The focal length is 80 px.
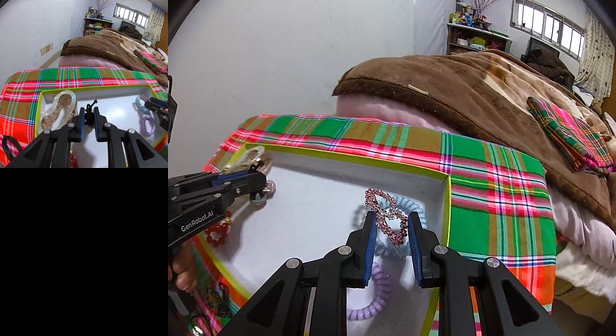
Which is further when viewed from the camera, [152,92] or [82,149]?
[152,92]

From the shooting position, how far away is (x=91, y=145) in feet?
0.339

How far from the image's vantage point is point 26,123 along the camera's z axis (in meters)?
0.114

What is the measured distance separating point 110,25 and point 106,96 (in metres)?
2.183

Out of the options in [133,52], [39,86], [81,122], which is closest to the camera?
[81,122]

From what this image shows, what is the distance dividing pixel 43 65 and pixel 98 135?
108.6 centimetres

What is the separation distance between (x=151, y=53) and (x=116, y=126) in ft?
4.150

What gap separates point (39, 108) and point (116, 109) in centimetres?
15.1

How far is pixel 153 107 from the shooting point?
0.375ft

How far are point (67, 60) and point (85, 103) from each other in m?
0.234

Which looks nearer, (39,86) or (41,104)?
(41,104)

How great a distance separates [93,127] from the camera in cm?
11.5

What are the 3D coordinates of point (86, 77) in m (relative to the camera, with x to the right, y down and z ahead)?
(0.007, -0.018, 0.215)

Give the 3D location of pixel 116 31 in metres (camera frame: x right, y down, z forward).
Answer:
(0.622, -1.051, 1.214)

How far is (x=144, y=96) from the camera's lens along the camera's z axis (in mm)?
168

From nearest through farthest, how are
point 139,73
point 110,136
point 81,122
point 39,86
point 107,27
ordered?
point 110,136
point 81,122
point 39,86
point 139,73
point 107,27

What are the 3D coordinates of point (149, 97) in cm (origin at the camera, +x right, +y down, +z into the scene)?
(18.9, 3.6, 16.8)

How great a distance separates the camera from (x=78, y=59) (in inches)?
12.42

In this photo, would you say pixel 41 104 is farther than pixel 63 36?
No

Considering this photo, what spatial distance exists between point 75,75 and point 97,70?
7.1cm

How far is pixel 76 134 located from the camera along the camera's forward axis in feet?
0.211

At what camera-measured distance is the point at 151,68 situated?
0.409 m

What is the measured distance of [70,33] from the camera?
1.307m
